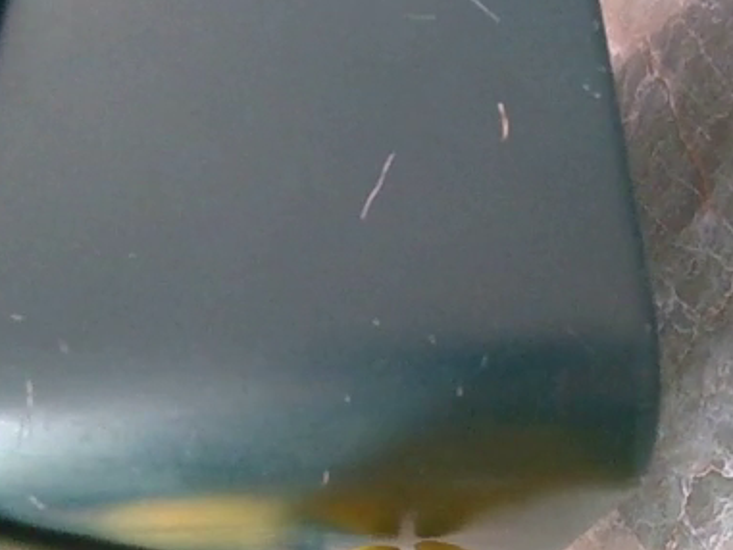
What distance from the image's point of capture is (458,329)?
0.060 m

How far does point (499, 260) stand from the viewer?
2.47 inches

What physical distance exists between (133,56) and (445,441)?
4.7 cm

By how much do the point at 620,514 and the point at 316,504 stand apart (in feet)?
0.460

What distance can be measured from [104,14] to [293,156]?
27 mm

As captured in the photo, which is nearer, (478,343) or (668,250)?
(478,343)

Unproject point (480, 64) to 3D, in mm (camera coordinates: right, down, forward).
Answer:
(11, -20, 71)

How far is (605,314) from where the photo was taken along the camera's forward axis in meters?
0.061

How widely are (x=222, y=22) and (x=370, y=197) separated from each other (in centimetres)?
2.6

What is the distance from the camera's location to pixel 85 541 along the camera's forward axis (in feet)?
0.250

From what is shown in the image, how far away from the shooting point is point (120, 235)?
0.214ft

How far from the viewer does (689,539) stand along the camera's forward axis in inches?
6.30

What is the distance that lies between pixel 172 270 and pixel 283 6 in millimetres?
30

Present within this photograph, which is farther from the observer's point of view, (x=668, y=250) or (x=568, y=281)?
(x=668, y=250)

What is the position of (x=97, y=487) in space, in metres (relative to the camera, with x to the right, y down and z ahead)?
(-0.022, 0.017, 0.062)

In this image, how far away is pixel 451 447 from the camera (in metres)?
0.060

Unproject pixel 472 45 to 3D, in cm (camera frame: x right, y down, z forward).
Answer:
(1.0, -2.2, 7.2)

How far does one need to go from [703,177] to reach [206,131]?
0.375 ft

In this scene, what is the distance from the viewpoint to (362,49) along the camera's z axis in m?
0.073

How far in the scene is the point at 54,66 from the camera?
0.075m

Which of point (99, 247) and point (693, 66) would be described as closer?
point (99, 247)
